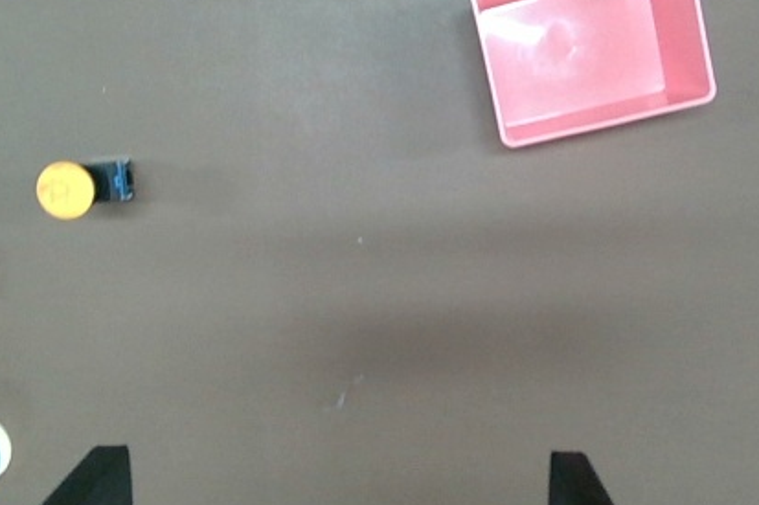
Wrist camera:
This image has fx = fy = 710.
(1) Could you tell me the side and height adjustment to line the gripper up with the yellow button seen at (65,188) (centimeters)?
Solution: Go 20.8 cm to the left and 3.8 cm up.
(2) Along the gripper's pointing direction, how far is the fingertip plane from the yellow button seen at (65,188) (centimeters)?
Solution: About 32.2 cm, forward only.
(3) Report the distance the pink bin seen at (596,43) lies ahead of the fingertips along the gripper's heading. Use centimeters.
Solution: Roughly 38.0 cm.
